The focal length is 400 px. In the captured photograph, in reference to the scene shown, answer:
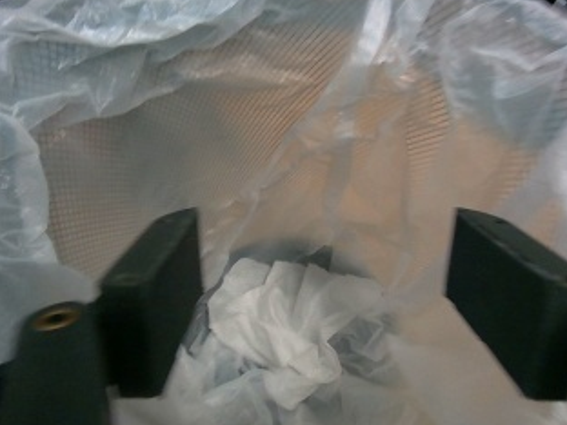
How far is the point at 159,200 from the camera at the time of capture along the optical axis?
0.855ft

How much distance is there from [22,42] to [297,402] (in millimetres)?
292

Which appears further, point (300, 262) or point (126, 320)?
point (300, 262)

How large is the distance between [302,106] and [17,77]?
0.144m

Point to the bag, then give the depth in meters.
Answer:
[179,131], 0.234 meters

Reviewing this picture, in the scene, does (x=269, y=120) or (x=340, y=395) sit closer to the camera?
(x=269, y=120)

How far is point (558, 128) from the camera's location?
138 mm

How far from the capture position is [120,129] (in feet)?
0.667

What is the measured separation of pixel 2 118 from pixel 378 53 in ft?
0.488

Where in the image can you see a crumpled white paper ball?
(291, 326)

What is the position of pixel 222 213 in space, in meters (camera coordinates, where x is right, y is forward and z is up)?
(-0.048, 0.317, -0.001)

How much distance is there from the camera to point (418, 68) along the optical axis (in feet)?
0.593

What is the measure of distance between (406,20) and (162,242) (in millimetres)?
146

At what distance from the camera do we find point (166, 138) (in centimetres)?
23.2

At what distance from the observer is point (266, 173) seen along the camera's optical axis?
0.286m

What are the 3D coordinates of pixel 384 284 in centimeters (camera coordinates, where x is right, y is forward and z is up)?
(8.4, 32.5, -5.9)

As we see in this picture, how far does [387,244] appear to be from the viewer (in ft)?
0.943

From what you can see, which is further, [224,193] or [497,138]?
[224,193]

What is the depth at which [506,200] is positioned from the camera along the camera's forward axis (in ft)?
0.545
